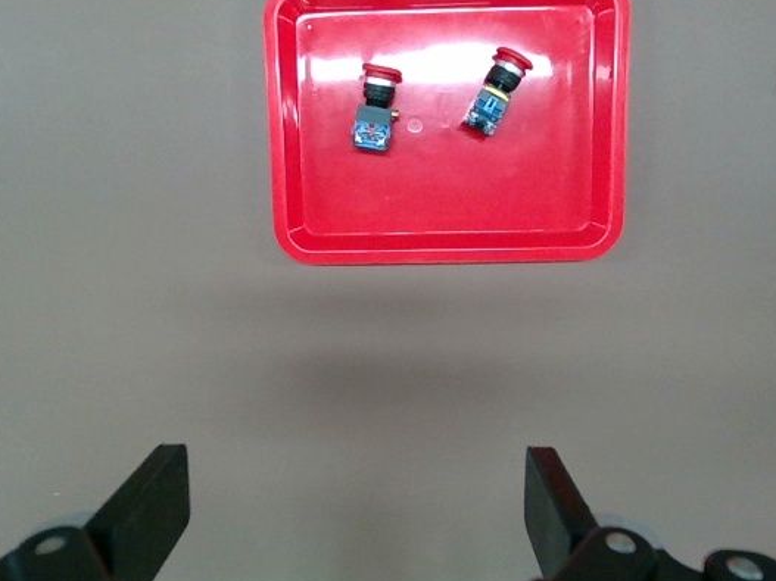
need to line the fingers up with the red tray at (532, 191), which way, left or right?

right

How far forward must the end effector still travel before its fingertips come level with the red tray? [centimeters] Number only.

40.5

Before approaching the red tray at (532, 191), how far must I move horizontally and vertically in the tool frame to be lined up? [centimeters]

14.5 right and 7.8 up

